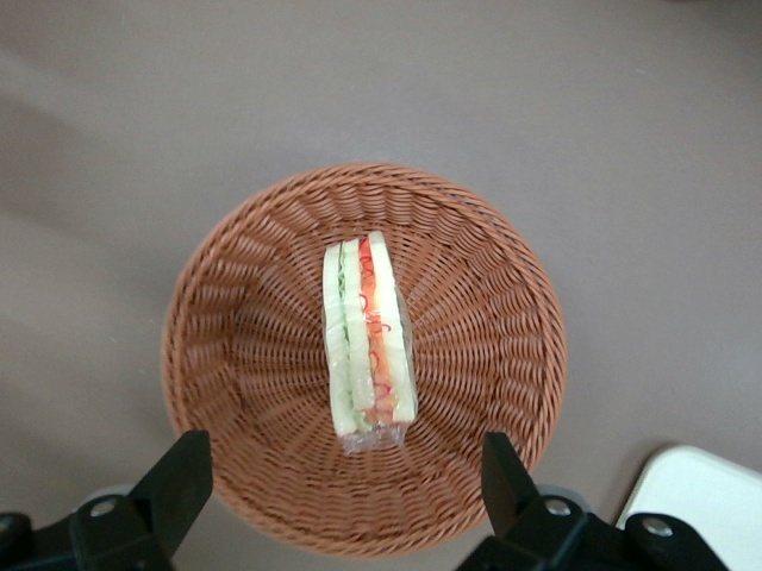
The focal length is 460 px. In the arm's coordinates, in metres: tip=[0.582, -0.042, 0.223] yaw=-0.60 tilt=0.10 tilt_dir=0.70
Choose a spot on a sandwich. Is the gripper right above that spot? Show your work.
Sandwich: at (367, 345)
Spot straight below the gripper: (357, 367)
Offset right in the image ≈ 0.006 m
Offset up in the image ≈ 0.011 m
Image right, in the arm's axes = (cos(yaw), sin(yaw)) = (cos(-0.60), sin(-0.60)) = (0.825, -0.565)
Image up, in the arm's axes = (-sin(yaw), cos(yaw)) = (0.565, 0.825)
Move = offset right × image right + offset up × image up = 0.006 × (0.825, -0.565) + 0.011 × (0.565, 0.825) = (0.011, 0.006) m
New position = tip + move = (0.582, -0.042) + (0.011, 0.006) = (0.593, -0.036) m
Distance to move = √(0.011² + 0.006²) = 0.013 m
Lined up (within 0.02 m)? 0.013 < 0.02, so yes
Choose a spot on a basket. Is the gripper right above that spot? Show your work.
Basket: at (238, 357)
Spot straight below the gripper: (357, 367)
Offset right in the image ≈ -0.099 m
Offset up in the image ≈ -0.015 m (as if seen from straight overhead; perspective puts the point's pixel above the landing spot)
Image right, in the arm's axes = (cos(yaw), sin(yaw)) = (cos(-0.60), sin(-0.60)) = (0.825, -0.565)
Image up, in the arm's axes = (-sin(yaw), cos(yaw)) = (0.565, 0.825)
Move = offset right × image right + offset up × image up = -0.099 × (0.825, -0.565) + (-0.015) × (0.565, 0.825) = (-0.090, 0.044) m
New position = tip + move = (0.582, -0.042) + (-0.090, 0.044) = (0.492, 0.002) m
Distance to move = √((-0.090)² + 0.044²) = 0.100 m
Lined up (within 0.02 m)? 0.100 ≥ 0.02, so no
